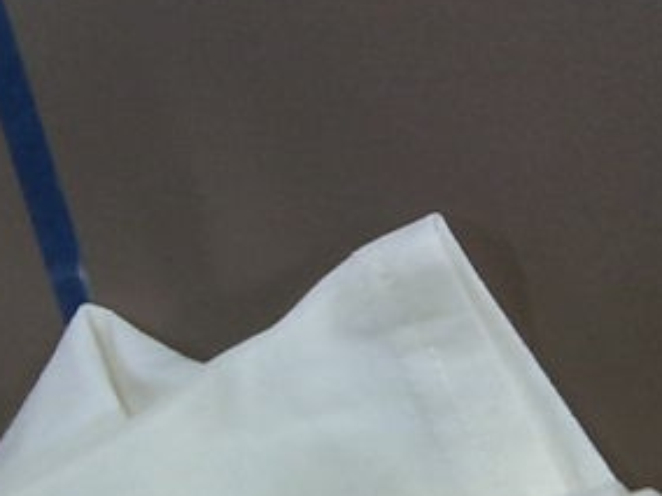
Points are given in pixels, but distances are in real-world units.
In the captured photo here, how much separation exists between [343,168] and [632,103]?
0.205 feet

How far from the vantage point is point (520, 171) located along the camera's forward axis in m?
0.218

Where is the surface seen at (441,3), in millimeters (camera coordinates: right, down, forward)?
(23, -50, 218)

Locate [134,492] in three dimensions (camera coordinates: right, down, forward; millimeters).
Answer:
(-41, 51, 238)

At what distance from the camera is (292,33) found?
23.0cm

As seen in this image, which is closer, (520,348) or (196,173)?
(520,348)

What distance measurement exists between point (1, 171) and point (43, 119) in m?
0.016

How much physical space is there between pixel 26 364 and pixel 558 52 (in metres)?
0.143

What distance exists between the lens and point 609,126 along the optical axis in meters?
0.211

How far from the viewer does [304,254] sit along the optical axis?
0.237 m

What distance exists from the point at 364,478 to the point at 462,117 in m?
0.076

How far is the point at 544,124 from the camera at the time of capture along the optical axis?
21.5 centimetres

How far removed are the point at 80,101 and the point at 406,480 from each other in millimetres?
111

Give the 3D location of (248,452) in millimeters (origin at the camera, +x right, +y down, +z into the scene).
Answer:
(-17, 42, 232)

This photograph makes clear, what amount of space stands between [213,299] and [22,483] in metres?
0.055

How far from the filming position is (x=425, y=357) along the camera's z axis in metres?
0.220

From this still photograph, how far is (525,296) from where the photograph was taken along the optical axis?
0.222 meters

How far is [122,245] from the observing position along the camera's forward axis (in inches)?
9.89

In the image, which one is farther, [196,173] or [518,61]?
[196,173]

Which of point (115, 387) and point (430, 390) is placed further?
point (115, 387)

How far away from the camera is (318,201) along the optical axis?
234 millimetres
